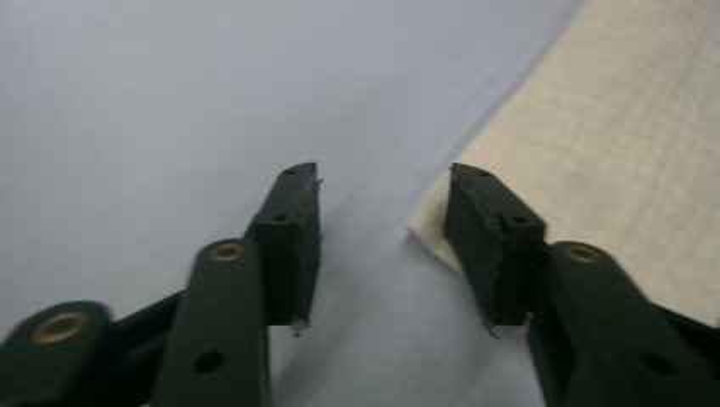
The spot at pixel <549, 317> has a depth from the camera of 7.0 cm.
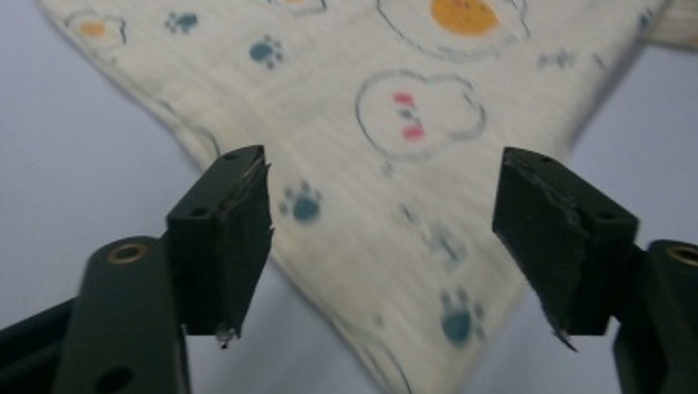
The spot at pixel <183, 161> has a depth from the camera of 15.7 cm.
